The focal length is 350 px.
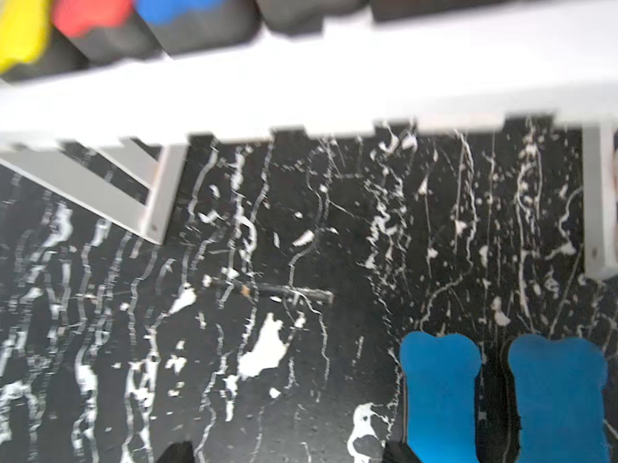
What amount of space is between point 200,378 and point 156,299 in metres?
0.070

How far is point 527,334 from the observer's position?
171 millimetres

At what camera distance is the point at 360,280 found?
0.222 m

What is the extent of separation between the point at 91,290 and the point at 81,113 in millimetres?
207

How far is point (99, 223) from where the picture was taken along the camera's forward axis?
30.5 cm

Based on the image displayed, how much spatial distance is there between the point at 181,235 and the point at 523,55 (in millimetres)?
246

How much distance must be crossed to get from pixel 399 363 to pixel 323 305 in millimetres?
56

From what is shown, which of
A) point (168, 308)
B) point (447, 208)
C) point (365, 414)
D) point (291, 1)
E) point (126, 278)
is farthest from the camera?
point (126, 278)

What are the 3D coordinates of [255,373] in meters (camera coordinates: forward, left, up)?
(0.220, 0.035, -0.087)

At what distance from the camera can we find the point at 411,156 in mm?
241

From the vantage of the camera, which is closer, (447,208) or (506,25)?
(506,25)

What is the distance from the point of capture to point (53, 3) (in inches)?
5.33

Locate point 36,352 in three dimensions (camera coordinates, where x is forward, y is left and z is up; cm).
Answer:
(27.7, 23.4, -9.7)

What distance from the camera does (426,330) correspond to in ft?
0.661

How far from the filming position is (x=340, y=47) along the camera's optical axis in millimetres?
99

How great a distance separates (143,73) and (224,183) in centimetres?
15.9

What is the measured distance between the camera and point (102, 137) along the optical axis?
0.423 ft

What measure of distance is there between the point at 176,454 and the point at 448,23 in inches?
4.80

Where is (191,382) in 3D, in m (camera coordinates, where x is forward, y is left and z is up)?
(0.230, 0.082, -0.099)

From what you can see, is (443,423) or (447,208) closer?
(443,423)

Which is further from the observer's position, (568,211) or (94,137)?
(568,211)

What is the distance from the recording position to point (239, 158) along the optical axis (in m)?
0.282

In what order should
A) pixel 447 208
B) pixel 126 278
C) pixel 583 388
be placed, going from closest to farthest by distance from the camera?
1. pixel 583 388
2. pixel 447 208
3. pixel 126 278
